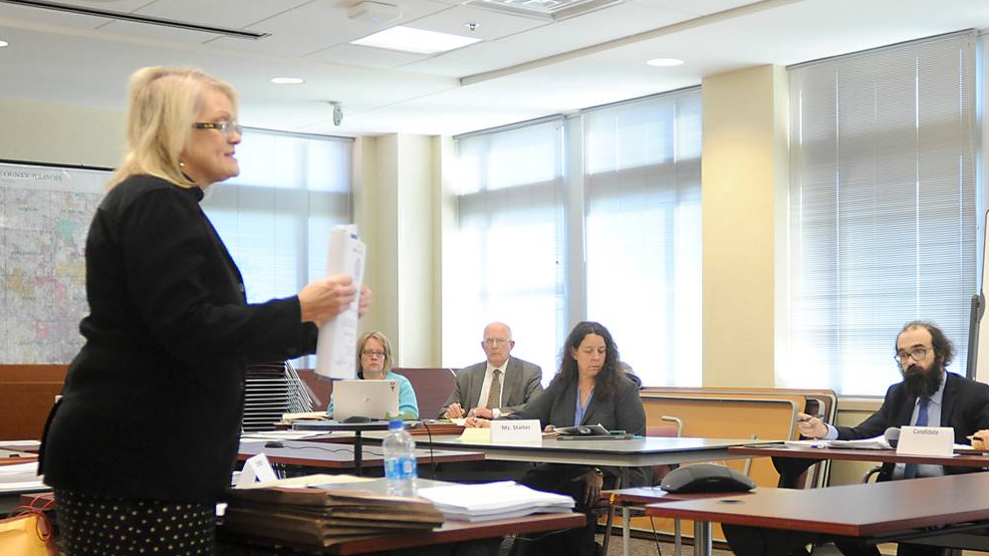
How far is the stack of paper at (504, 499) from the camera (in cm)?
229.1
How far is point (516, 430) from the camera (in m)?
4.77
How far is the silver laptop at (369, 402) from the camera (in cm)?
475.0
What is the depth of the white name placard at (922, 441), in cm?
467.2
